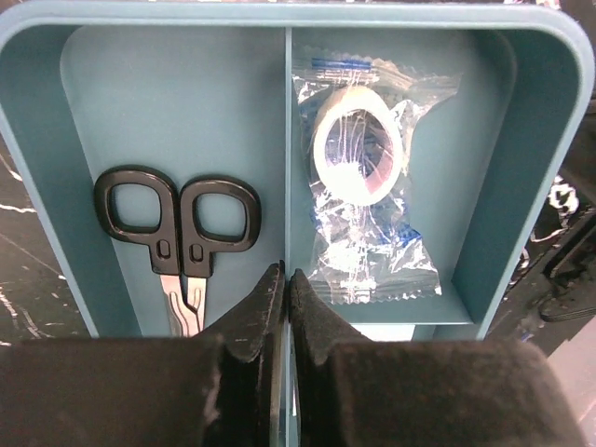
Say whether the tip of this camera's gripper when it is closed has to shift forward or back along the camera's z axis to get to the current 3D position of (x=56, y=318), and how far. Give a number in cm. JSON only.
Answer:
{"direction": "forward", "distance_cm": 7.4}

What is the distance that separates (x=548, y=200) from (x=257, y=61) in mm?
324

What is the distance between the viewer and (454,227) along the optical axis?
164 mm

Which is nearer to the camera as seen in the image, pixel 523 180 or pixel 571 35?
pixel 571 35

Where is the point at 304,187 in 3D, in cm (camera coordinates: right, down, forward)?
(0.6, -1.6, 14.9)

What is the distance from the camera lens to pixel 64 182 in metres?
0.136

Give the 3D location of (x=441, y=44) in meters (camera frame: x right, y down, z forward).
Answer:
(0.051, -0.061, 0.122)

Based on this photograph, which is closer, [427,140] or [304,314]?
[304,314]

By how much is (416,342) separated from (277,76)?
0.375 ft

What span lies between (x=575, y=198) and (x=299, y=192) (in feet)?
1.079

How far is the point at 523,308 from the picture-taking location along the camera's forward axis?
1.206ft

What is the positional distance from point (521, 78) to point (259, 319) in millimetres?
119

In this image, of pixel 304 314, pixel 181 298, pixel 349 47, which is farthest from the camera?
pixel 181 298

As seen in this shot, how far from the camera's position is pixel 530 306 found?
0.370 m

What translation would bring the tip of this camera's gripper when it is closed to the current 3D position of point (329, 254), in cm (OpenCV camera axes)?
(1.8, -0.6, 1.0)

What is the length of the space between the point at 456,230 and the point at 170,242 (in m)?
0.128

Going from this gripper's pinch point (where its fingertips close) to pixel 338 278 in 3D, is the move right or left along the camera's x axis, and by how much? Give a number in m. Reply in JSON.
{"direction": "right", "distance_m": 0.023}

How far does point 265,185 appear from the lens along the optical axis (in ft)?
0.498

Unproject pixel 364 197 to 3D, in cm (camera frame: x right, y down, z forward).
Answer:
(2.8, -1.1, 13.9)

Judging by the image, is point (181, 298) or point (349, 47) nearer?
point (349, 47)

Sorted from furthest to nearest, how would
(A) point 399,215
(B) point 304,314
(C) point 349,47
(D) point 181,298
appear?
1. (D) point 181,298
2. (A) point 399,215
3. (C) point 349,47
4. (B) point 304,314

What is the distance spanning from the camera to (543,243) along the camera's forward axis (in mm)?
347

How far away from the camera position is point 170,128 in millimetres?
138

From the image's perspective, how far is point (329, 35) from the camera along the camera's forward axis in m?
0.120

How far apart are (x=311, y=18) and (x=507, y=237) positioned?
106 mm

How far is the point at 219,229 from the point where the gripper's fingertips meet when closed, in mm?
38

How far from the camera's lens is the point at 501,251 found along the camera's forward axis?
14.2cm
